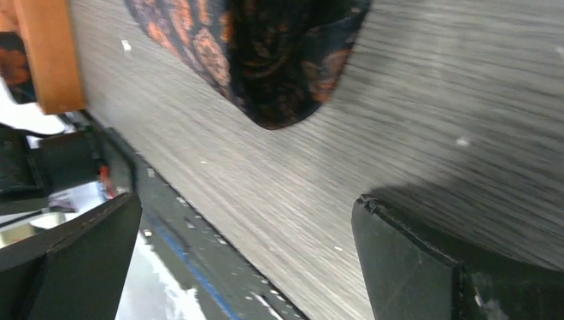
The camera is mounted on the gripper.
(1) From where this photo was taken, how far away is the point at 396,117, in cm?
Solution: 13.2
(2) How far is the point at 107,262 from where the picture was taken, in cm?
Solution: 11.3
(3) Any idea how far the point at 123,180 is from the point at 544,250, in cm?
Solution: 35.7
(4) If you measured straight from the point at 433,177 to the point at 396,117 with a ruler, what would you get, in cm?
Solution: 2.4
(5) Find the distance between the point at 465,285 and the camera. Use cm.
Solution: 7.6
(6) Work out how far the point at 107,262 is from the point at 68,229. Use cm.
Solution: 2.0
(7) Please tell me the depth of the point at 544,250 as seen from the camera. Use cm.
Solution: 10.9
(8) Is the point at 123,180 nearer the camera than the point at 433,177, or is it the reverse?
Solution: point at 433,177
